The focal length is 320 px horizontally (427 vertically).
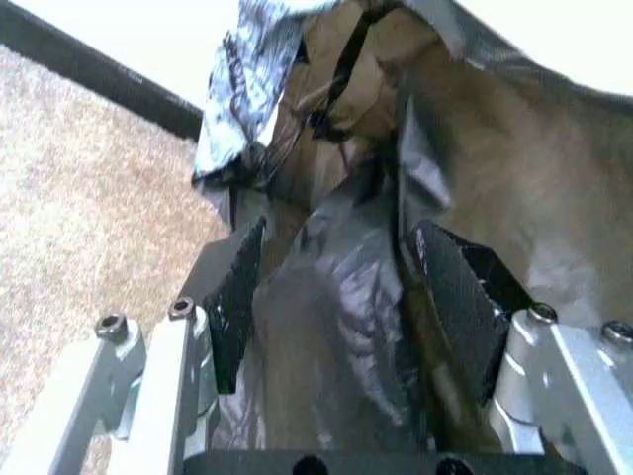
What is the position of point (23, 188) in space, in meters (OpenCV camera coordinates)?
(-0.329, -0.045, 0.357)

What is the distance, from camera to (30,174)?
0.37 m

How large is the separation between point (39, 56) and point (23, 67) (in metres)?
0.02

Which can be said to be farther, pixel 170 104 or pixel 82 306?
pixel 170 104

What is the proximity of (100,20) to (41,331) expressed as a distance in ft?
0.92

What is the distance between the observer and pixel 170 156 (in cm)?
44.7

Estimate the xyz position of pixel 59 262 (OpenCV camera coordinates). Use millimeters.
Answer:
(-275, 17, 343)

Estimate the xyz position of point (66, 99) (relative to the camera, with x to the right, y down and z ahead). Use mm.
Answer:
(-331, -142, 422)

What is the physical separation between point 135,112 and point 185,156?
0.08 meters

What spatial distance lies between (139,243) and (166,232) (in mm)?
32

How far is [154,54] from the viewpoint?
1.324 ft

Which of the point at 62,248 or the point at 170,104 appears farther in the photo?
the point at 170,104

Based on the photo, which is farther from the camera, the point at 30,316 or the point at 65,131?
the point at 65,131

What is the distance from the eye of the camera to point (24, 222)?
0.34 m

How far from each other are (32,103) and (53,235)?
15.3cm

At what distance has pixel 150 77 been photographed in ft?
1.39

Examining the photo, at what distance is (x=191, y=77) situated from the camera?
41.5 centimetres

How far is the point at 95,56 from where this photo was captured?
0.41 m

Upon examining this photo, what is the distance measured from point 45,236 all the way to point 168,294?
13.6 cm

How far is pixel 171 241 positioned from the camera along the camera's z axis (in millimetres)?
400

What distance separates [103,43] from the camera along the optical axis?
405 millimetres
